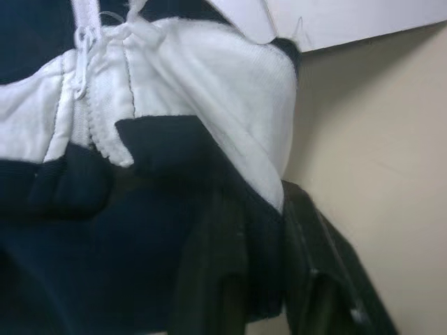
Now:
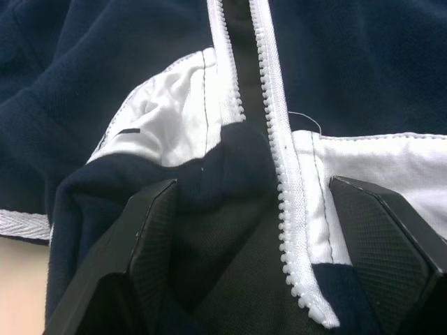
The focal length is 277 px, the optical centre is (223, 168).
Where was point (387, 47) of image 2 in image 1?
out of view
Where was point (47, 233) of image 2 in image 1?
out of view
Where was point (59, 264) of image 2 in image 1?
on the gripper
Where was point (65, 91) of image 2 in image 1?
out of view
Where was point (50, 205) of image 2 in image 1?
out of view
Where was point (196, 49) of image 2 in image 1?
out of view
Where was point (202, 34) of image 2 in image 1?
out of view
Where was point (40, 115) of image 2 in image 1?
out of view
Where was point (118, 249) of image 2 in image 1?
on the gripper
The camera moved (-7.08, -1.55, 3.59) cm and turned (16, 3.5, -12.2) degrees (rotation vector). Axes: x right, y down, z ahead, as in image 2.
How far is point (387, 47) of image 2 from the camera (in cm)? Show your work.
Match in image 1: out of view, so can't triangulate
Depth by eye ≈ 11.0 cm
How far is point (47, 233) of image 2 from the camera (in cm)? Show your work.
Match in image 1: out of view, so can't triangulate
Depth by eye ≈ 10.0 cm
